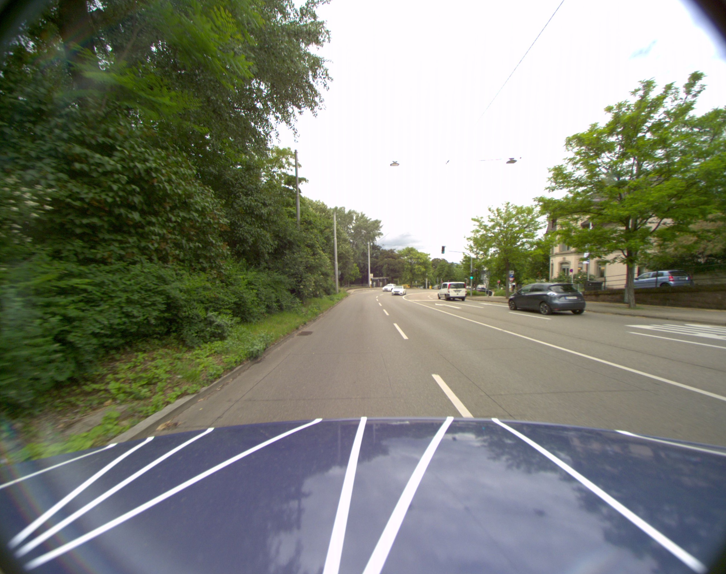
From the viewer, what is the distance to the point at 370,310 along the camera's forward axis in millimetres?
17281

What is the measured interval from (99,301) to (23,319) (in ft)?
2.37

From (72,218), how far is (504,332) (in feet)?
36.4

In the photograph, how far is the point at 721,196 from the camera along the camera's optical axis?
990 cm

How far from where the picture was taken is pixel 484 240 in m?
23.4

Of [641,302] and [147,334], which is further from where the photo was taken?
[641,302]

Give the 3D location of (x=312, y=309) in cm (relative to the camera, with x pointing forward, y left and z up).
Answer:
(1321, 260, -116)

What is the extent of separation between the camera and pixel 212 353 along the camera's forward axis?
513 centimetres

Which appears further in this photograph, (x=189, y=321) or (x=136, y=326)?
(x=189, y=321)

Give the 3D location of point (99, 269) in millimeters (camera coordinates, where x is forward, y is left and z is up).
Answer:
(4001, 4098, 263)

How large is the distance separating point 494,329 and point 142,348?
31.9ft

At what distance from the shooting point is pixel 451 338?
25.9 feet

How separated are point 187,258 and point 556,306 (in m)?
13.8

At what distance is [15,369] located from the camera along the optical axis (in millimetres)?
2429

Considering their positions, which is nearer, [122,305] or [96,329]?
[96,329]

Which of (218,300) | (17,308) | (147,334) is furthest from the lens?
(218,300)

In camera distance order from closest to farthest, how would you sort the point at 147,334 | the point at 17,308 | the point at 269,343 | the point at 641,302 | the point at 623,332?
the point at 17,308, the point at 147,334, the point at 269,343, the point at 623,332, the point at 641,302

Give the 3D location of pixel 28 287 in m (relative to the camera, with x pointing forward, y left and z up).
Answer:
(3.15, 4.09, 0.00)

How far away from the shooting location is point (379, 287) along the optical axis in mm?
67081

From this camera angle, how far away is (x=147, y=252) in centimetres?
454

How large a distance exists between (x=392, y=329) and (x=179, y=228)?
7227mm

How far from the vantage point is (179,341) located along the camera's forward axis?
4744mm

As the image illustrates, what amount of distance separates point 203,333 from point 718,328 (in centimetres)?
1483
